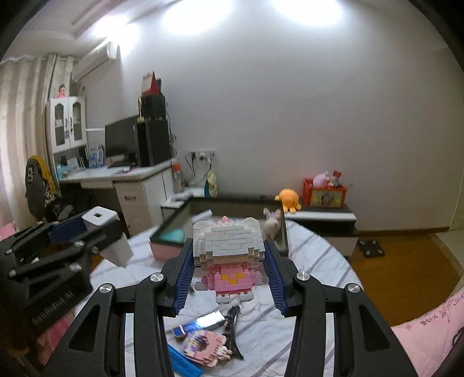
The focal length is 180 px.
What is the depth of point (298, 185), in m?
1.389
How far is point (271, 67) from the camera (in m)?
1.084
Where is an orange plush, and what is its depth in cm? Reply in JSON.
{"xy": [289, 198], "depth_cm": 115.2}
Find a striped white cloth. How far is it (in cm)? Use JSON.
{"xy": [264, 334], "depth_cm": 19.0}
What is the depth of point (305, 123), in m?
1.201
